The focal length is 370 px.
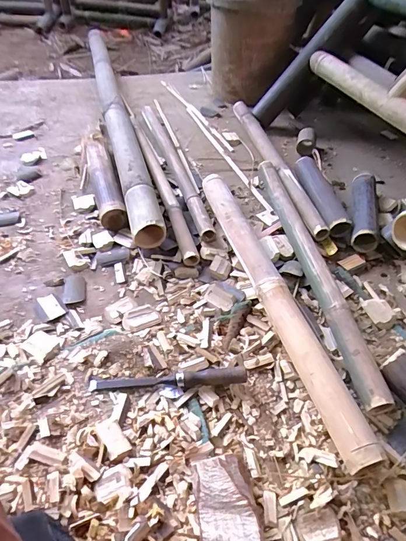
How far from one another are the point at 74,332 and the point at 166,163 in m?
0.534

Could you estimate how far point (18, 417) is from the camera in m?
0.527

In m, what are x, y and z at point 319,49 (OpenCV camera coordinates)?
(0.330, -0.628, 1.037)

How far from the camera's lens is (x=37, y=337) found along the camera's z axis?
62.6 centimetres

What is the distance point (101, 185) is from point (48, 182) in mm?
195

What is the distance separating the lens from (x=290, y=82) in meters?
1.062

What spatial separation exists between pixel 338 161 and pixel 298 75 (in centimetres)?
27.6

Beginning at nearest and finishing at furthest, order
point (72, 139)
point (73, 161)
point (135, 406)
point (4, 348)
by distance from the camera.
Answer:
point (135, 406) < point (4, 348) < point (73, 161) < point (72, 139)

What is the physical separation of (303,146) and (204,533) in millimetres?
961

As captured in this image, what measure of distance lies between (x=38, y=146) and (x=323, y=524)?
1.103 m

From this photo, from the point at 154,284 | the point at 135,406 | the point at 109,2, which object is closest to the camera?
the point at 135,406

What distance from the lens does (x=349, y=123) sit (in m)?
1.196

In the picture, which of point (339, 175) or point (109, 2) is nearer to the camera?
point (339, 175)

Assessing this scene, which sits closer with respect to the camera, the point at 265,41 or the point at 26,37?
the point at 265,41

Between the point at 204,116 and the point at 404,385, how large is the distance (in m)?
0.982

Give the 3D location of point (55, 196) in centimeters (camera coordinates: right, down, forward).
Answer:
(-36.2, -18.2, 89.5)

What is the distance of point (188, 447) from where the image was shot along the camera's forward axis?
1.674ft

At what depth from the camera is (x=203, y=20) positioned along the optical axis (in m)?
2.339

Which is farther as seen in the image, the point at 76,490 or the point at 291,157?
the point at 291,157

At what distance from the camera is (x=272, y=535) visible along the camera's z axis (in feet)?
1.448

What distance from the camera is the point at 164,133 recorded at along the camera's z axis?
42.31 inches

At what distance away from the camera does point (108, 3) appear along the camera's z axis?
6.689ft

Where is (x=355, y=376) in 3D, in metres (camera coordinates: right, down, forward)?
(0.233, 0.162, 0.558)
